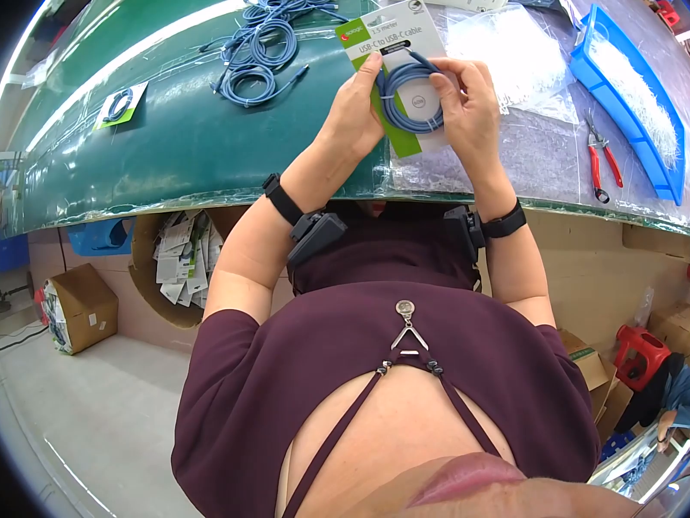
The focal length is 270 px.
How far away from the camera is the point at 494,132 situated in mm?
210

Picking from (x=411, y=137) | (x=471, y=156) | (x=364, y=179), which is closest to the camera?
(x=471, y=156)

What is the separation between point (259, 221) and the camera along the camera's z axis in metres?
0.292

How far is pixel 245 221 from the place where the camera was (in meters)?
0.303

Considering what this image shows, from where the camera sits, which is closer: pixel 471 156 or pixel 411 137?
pixel 471 156

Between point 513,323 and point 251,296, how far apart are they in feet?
0.919

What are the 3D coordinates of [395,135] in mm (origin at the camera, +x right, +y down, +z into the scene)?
(58, -147, 287)

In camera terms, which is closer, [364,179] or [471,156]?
[471,156]

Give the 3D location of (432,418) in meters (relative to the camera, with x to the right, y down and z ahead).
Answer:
(0.061, 0.115, 0.158)

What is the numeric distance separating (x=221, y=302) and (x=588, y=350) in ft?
4.661

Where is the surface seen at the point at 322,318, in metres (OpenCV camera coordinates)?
(-0.020, 0.051, 0.226)

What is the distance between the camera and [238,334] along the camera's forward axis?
0.230m

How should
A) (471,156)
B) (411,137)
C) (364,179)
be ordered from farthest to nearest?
(364,179)
(411,137)
(471,156)

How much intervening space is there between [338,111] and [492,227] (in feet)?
0.699

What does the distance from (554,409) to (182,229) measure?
1.045m

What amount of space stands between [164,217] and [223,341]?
0.919 meters

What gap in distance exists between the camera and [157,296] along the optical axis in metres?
0.846

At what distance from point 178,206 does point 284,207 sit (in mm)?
250

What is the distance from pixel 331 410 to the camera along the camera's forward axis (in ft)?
0.544

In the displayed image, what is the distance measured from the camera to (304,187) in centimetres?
27.3

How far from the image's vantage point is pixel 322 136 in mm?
251

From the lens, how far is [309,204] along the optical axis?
0.291 meters
